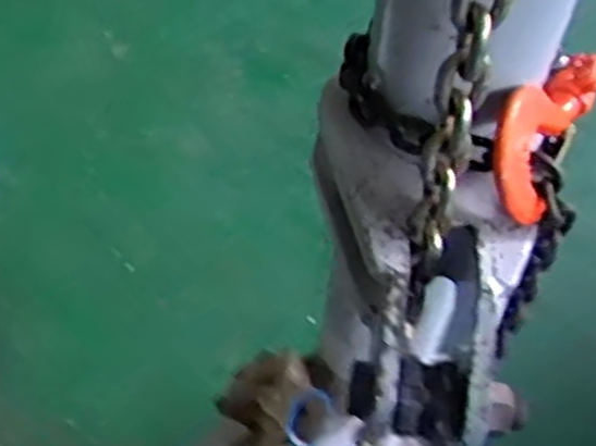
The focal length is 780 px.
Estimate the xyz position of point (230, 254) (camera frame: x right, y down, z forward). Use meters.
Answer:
(-0.154, 0.071, 1.770)

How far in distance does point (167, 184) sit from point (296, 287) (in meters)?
0.397

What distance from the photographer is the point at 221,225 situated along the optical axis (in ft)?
5.735

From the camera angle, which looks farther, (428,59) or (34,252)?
(34,252)

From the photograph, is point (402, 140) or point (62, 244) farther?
point (62, 244)

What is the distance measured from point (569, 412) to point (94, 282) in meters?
1.135

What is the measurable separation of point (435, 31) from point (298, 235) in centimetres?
115.2

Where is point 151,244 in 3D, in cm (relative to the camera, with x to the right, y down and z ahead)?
(-34.8, 5.1, 184.5)

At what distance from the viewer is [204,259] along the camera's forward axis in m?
1.815

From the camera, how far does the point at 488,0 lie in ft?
1.404

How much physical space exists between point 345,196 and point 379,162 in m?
0.039

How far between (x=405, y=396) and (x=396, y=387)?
0.020 m

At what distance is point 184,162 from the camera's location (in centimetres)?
181.5

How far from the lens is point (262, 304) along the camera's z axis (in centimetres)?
181.6

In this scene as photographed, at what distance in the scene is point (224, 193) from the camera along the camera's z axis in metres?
1.823

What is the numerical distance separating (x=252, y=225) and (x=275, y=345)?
30.5 centimetres

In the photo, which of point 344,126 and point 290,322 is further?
point 290,322

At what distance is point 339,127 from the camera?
24.90 inches

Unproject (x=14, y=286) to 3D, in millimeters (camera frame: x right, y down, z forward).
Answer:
(-694, 156, 1883)

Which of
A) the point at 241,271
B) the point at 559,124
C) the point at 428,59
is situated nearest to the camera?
the point at 428,59

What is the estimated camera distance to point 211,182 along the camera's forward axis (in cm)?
179.8

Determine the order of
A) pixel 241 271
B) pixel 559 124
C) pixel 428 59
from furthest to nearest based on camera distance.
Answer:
1. pixel 241 271
2. pixel 559 124
3. pixel 428 59

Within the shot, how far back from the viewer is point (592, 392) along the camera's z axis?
5.470 feet
